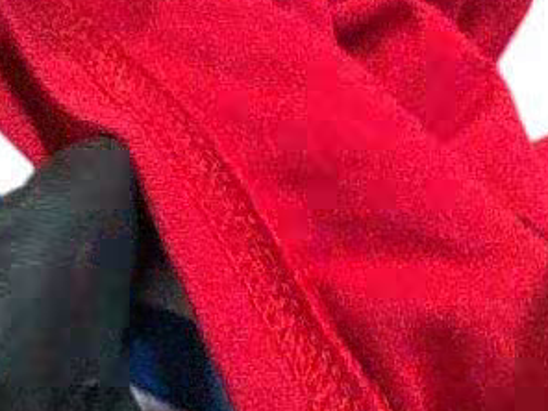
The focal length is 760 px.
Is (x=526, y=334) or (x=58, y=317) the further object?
(x=526, y=334)

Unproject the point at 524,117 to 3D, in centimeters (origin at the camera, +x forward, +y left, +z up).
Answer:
(16.6, -5.7, 2.0)

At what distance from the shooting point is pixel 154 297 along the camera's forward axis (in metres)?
0.097

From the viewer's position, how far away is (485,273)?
95mm

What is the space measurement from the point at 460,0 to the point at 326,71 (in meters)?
0.054

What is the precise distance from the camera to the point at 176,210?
93mm

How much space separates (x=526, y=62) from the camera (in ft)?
0.559

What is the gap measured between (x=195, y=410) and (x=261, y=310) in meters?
0.019

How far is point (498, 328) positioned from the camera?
0.091 metres

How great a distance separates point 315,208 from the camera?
99mm

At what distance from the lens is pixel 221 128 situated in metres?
0.100

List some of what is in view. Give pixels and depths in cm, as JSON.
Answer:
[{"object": "red fabric ridge", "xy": [273, 213], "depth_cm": 9.7}]

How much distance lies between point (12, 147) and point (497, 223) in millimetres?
64

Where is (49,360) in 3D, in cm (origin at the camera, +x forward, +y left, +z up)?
(6.9, 2.0, -1.4)

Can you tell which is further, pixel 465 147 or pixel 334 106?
pixel 465 147

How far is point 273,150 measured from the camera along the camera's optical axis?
0.100 metres

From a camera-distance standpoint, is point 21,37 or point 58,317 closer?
point 58,317

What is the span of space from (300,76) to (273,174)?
0.015 meters
